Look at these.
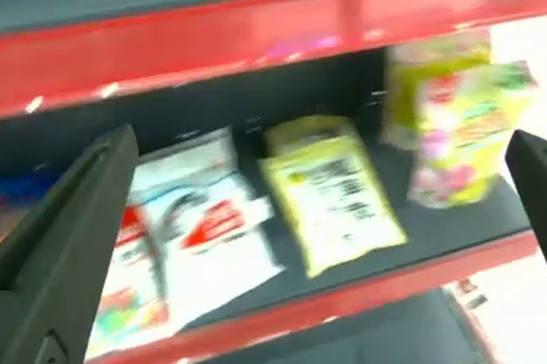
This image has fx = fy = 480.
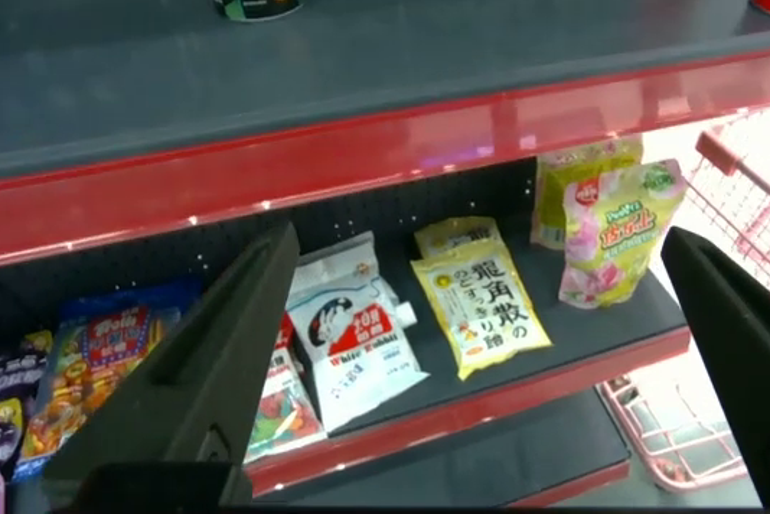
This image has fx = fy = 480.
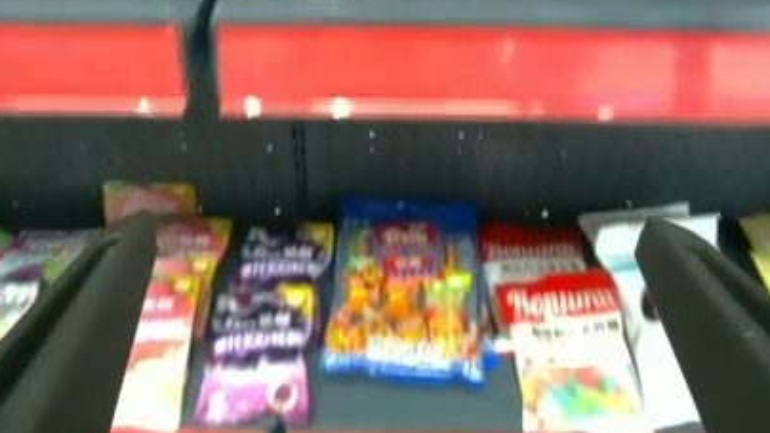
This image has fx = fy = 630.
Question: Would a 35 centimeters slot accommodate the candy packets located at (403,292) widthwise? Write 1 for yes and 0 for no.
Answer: 1

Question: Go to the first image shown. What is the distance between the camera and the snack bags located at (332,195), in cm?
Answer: 64.4 centimeters.

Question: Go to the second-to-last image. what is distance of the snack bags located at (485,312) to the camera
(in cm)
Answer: 62.3 centimeters.

